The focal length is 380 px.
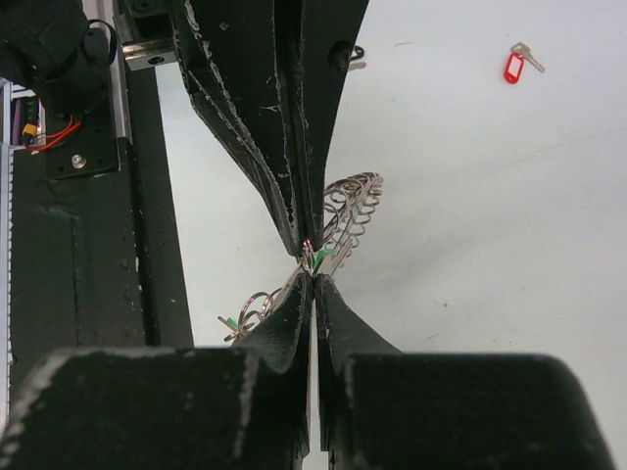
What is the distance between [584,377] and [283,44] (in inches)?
16.62

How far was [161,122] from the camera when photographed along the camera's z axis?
0.436 m

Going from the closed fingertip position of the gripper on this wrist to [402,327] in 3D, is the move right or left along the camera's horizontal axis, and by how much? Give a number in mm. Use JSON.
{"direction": "right", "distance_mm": 84}

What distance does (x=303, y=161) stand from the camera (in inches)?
5.32

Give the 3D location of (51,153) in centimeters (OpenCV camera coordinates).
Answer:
(-28.4, -8.9, 40.4)

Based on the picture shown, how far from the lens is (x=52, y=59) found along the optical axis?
0.339m

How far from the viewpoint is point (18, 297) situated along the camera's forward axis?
35.7 centimetres

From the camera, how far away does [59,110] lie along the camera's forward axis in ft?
1.314

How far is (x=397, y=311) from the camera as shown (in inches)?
14.93

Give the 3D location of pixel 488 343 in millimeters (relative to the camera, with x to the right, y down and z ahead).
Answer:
(168, 104, 375)

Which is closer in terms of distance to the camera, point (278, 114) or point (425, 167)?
point (278, 114)

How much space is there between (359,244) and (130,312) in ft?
0.761

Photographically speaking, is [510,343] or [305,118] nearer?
[305,118]

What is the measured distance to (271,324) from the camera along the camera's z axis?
9.3cm

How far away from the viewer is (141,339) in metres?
0.353

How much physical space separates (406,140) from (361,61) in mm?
123

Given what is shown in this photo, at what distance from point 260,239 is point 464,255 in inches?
8.47

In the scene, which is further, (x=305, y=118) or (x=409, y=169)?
(x=409, y=169)

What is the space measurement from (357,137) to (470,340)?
249 millimetres

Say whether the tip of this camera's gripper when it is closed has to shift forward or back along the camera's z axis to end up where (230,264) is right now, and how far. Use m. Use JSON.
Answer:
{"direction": "forward", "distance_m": 0.236}

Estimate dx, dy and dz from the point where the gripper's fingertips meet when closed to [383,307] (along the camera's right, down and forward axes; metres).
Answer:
(0.066, 0.053, 0.230)

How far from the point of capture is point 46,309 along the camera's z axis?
355 mm

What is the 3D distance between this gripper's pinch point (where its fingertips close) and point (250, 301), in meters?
0.233

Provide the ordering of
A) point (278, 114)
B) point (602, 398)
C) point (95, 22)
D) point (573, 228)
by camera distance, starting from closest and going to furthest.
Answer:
point (278, 114)
point (602, 398)
point (573, 228)
point (95, 22)

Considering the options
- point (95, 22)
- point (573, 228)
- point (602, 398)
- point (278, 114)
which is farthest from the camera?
point (95, 22)

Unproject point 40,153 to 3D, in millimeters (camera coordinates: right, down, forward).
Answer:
(-297, -90, 405)

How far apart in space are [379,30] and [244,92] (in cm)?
45.5
